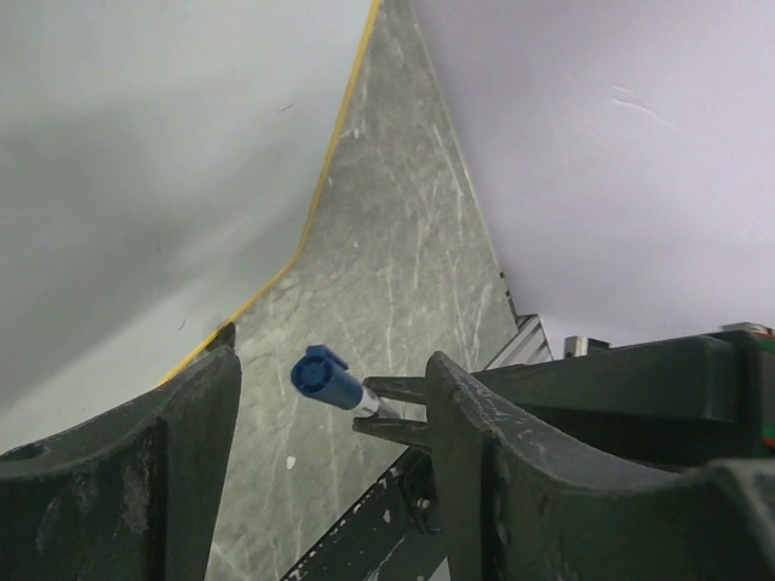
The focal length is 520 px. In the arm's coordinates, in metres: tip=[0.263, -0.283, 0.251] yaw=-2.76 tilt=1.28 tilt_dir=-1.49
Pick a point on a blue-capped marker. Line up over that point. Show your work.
Blue-capped marker: pixel (320, 375)
Spot straight below the gripper: (106, 387)
Offset right in the image ≈ -0.009 m, after correcting for the viewing angle (in raw pixels, the point is right of the landing spot)
Offset up in the image ≈ -0.007 m, after correcting for the viewing angle (in raw pixels, the point is above the landing spot)
Image right, in the arm's axes = (cos(yaw), sin(yaw)) = (cos(-2.76), sin(-2.76)) = (-0.928, -0.372)
Image up, in the arm's axes = (-sin(yaw), cos(yaw)) = (0.372, -0.928)
Move = offset right × image right + offset up × image up = -0.009 × (-0.928, -0.372) + (-0.007) × (0.372, -0.928) = (0.006, 0.010) m
Target = tip + move = (0.263, -0.283) + (0.006, 0.010) = (0.269, -0.273) m
Length of the move = √(0.006² + 0.010²) = 0.012 m
Lined up already (within 0.02 m)? 0.012 < 0.02, so yes
